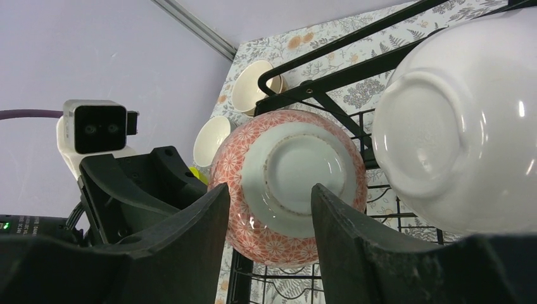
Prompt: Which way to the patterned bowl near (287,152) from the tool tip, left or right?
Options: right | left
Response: right

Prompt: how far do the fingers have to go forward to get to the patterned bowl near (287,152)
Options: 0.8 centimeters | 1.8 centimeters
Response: 1.8 centimeters

